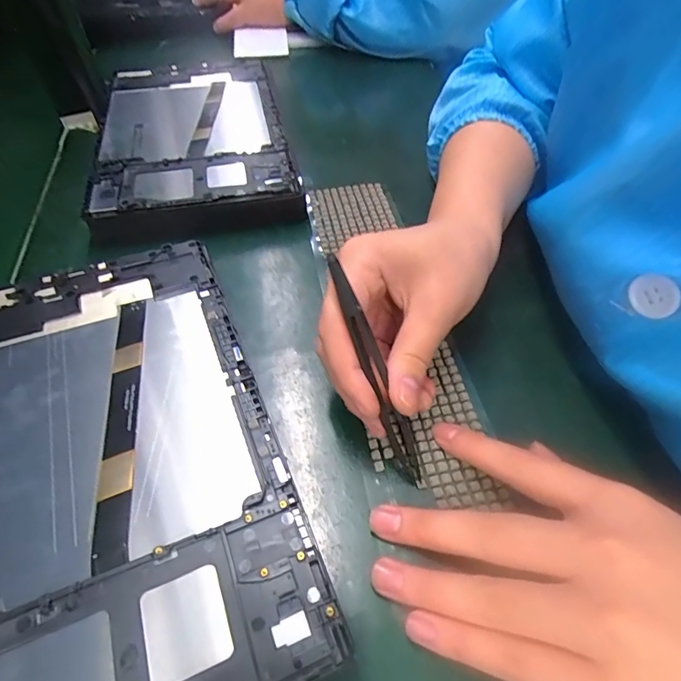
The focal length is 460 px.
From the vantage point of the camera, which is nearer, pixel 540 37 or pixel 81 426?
pixel 81 426

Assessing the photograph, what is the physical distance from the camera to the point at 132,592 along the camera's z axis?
0.540 ft

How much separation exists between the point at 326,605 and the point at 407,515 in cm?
5.1

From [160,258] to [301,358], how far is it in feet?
0.35

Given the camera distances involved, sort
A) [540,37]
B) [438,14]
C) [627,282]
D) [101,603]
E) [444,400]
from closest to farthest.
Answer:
[101,603] < [627,282] < [444,400] < [540,37] < [438,14]

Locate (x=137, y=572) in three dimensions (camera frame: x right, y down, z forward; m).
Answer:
(-0.075, 0.086, 0.168)

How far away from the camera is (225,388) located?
0.726ft

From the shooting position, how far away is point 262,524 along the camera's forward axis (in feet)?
0.58

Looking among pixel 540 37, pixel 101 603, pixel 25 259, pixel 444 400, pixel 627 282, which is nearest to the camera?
pixel 101 603

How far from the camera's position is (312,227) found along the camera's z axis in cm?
34.0

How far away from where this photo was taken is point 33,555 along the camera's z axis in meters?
0.17

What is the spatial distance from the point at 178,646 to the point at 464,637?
3.96 inches

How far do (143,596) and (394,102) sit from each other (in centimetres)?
56.0

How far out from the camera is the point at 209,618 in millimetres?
160

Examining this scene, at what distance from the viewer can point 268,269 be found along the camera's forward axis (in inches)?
12.26

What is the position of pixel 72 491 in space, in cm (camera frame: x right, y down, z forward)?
(-11.1, 6.2, 18.8)

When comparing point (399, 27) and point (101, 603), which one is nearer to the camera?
point (101, 603)

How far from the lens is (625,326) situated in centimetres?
20.2

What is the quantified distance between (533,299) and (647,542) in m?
0.17

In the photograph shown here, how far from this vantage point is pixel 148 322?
9.71 inches

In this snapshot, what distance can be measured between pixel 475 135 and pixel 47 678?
350 millimetres

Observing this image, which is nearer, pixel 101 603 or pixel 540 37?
pixel 101 603

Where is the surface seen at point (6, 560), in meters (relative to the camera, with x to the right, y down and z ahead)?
(-0.126, 0.083, 0.171)
